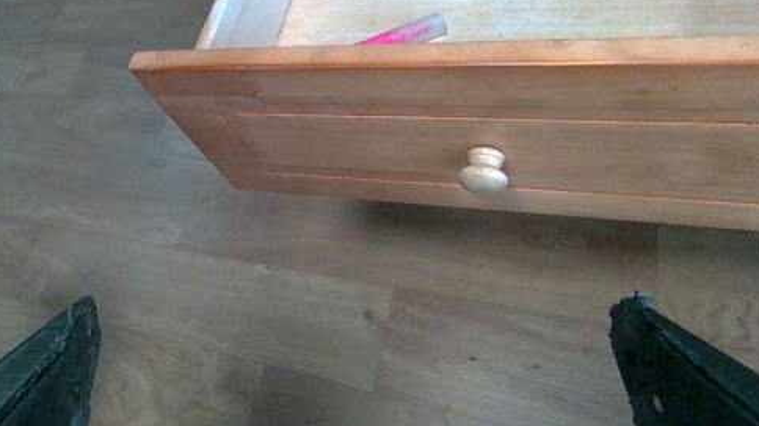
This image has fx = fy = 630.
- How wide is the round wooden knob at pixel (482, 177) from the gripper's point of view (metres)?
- 0.019 meters
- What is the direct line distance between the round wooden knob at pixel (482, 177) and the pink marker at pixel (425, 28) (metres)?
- 0.136 meters
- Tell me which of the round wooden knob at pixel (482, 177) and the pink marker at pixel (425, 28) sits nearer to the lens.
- The round wooden knob
